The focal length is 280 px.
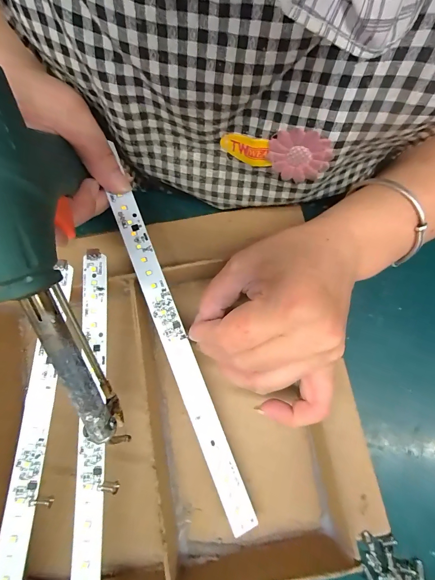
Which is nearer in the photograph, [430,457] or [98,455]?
[98,455]

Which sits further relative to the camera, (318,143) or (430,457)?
(430,457)

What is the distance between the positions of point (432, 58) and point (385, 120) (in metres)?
0.03

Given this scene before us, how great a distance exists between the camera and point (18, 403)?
21.2 centimetres

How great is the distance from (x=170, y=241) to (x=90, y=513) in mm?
196

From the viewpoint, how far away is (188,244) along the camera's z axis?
0.25 m

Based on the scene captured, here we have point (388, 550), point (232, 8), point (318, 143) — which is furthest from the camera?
point (388, 550)

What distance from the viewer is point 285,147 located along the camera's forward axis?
0.17 meters

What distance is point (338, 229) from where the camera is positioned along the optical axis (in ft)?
0.57

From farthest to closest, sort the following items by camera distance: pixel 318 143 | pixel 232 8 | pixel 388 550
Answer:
pixel 388 550
pixel 318 143
pixel 232 8

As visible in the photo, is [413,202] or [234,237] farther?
[234,237]

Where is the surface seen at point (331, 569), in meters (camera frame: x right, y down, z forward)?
(0.066, 0.162, 0.164)

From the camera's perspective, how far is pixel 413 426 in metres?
0.21

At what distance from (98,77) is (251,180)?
113mm

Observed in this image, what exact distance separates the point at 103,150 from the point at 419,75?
177 millimetres

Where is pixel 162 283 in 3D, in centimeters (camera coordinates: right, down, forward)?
(-4.0, -0.5, 20.3)

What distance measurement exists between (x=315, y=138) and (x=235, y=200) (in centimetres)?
7.6

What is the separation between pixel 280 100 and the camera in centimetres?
16.2

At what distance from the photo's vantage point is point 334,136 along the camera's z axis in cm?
16.2

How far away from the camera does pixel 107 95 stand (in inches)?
6.72

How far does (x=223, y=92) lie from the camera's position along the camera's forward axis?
155 mm

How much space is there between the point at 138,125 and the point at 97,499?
238mm

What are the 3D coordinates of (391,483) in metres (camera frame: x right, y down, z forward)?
(0.125, 0.139, 0.203)
